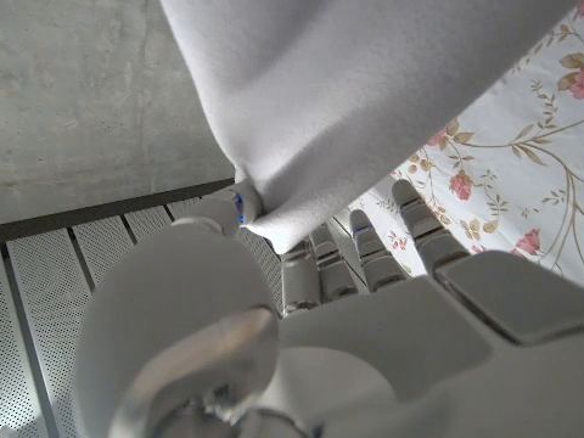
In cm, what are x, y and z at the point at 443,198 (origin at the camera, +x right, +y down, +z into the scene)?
(29.0, -3.5, 52.9)

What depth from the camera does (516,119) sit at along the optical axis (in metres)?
0.440

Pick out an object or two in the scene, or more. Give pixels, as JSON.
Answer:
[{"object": "cloth", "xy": [361, 99]}]

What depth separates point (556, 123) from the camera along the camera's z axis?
0.411 metres

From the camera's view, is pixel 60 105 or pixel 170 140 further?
pixel 170 140

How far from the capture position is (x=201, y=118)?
4.165 ft

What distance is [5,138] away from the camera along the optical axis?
0.826m

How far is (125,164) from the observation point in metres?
1.164

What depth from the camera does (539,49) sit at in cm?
41.2

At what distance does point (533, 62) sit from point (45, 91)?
3.940ft

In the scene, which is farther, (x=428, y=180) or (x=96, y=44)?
(x=96, y=44)

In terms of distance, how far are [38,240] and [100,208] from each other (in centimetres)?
24.7

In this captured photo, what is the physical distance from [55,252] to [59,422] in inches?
21.40

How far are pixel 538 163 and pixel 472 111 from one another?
124 mm

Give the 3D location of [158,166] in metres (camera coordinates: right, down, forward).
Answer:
(-0.642, -0.233, 1.287)

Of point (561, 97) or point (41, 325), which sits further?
point (41, 325)

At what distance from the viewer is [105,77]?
2.968 feet

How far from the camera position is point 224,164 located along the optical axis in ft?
5.227
